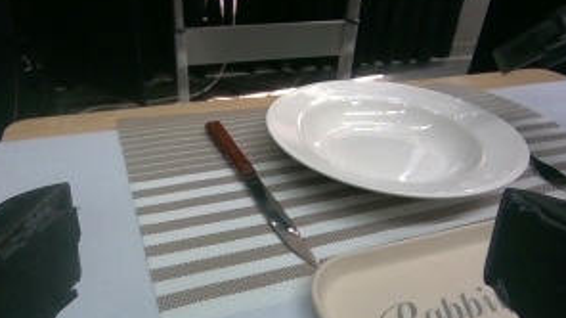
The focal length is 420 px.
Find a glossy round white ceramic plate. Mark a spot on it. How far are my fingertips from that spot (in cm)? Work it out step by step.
Where the fingertips would meet: at (278, 213), depth ~ 11.4 cm
Glossy round white ceramic plate: at (396, 138), depth ~ 39.7 cm
Forward = object depth - fingertip depth = 39.7 - 11.4 = 28.3 cm
Right of the fingertips ~ 13.8 cm
Down from the fingertips ~ -5.3 cm
Total distance = sqrt(forward**2 + right**2 + down**2) = sqrt(28.3**2 + 13.8**2 + (-5.3)**2) = 31.9 cm
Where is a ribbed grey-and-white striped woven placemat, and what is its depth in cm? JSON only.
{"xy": [224, 267], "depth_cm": 26.3}
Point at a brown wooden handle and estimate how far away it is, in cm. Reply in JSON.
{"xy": [217, 131], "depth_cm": 39.7}
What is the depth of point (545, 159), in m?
0.382
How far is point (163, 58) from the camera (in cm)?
213.5
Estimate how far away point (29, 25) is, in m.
1.744
